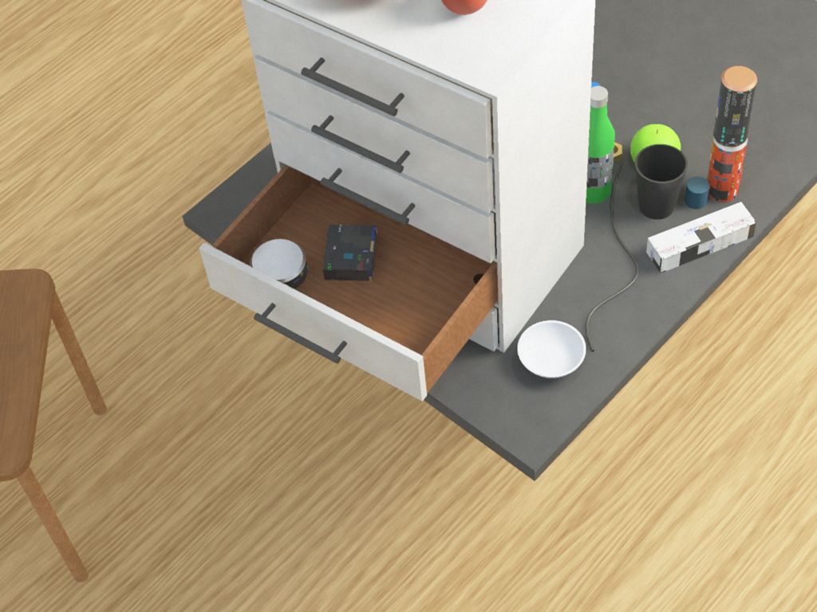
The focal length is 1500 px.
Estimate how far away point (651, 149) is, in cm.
241.3
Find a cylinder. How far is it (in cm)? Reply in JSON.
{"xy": [696, 192], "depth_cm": 243.0}
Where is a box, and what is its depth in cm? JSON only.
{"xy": [350, 253], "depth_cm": 226.7}
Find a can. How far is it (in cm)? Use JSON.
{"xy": [735, 106], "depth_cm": 227.9}
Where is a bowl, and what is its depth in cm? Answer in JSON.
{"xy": [551, 349], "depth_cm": 231.7}
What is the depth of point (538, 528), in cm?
291.8
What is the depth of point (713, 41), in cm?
268.1
